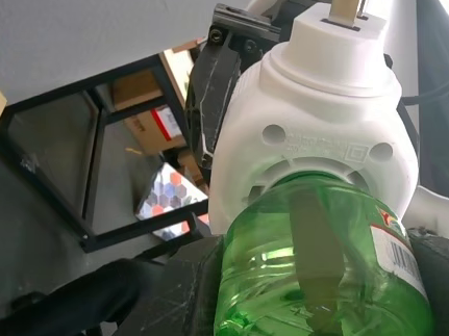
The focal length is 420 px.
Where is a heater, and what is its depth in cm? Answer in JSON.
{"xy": [313, 98], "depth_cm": 8.9}
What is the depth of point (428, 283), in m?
0.080
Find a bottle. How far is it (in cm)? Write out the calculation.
Location: (324, 295)
Endpoints: (221, 283), (421, 283)
Span in pixels = 421 - 221 = 200 px
True span ≈ 3.7 cm
Depth = focal length * true span / span in pixels = 420 * 3.7 / 200 = 7.8 cm
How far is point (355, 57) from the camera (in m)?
0.088
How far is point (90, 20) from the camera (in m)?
0.727
